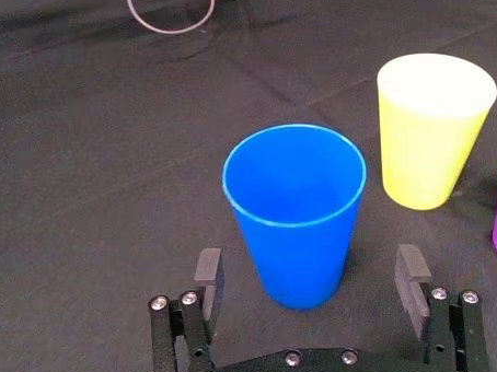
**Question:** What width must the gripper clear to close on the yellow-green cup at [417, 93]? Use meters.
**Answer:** around 0.055 m

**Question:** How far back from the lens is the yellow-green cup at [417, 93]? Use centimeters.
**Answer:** around 24.8 cm

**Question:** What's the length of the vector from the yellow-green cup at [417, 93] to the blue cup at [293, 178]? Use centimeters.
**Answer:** around 8.7 cm

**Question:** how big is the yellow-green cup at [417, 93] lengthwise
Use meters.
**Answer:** around 0.094 m

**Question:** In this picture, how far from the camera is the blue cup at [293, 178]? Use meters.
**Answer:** around 0.236 m

